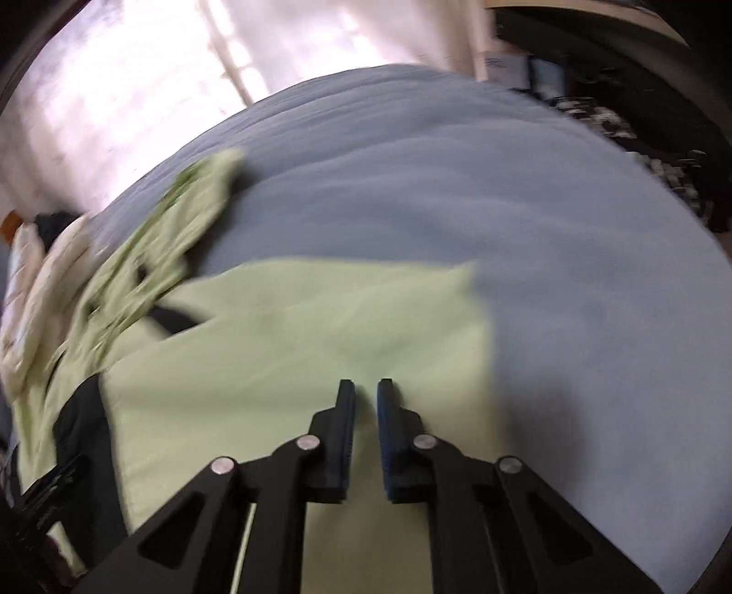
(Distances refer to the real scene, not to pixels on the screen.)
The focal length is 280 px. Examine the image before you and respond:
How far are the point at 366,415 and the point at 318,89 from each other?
0.739m

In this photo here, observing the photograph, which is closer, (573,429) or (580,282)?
(573,429)

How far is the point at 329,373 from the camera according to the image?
11.7 centimetres

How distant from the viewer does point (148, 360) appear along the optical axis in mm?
133

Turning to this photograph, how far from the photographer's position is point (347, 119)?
1.037 ft

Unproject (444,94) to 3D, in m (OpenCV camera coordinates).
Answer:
(0.120, -0.344, 0.325)

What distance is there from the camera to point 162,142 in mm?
713

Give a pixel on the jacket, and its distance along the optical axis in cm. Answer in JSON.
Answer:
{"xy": [298, 329], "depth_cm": 13.4}

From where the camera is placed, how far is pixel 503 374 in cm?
10.4

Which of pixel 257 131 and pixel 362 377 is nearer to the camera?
pixel 362 377

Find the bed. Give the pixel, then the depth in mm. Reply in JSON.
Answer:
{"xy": [549, 229], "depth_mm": 139}

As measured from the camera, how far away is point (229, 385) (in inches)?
4.68

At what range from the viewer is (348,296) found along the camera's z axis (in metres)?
0.140

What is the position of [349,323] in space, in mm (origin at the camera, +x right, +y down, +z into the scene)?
(-9, 4, 131)

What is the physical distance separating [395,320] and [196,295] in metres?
0.125

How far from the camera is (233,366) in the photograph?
0.409 ft

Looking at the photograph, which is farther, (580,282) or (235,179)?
(235,179)

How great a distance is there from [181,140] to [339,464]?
1.208 m
